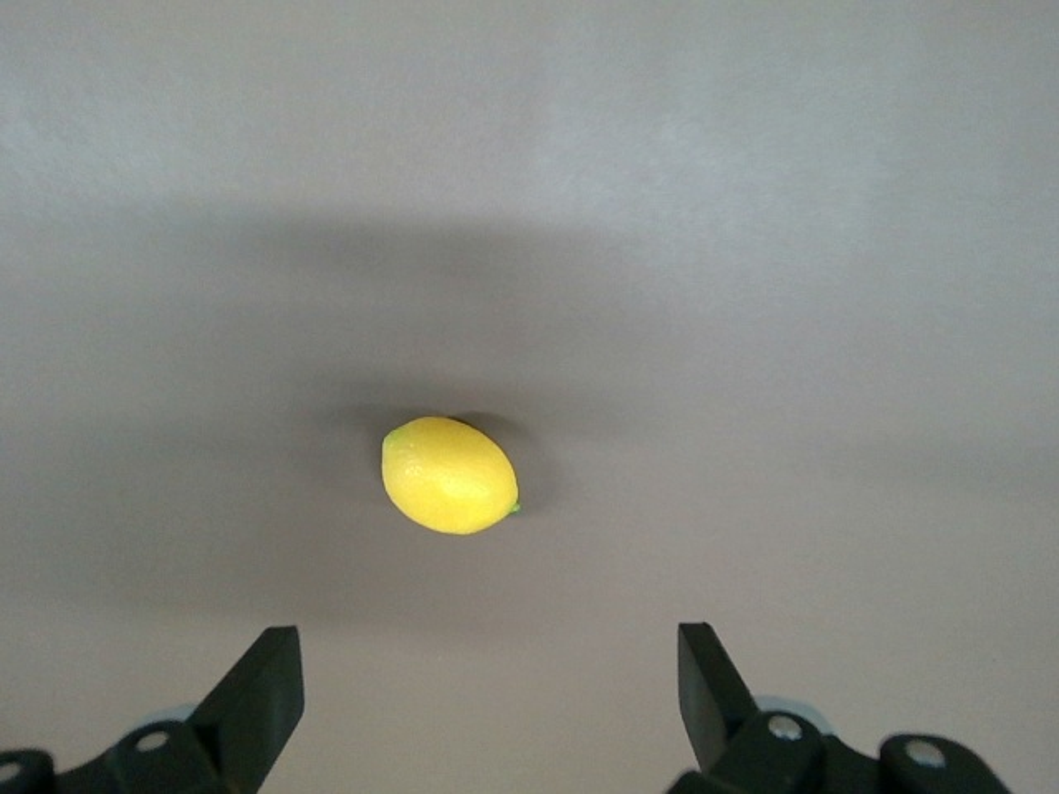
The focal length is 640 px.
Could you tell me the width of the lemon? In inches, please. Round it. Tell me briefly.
Something like 3 inches.
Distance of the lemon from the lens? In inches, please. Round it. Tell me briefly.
Roughly 14 inches.
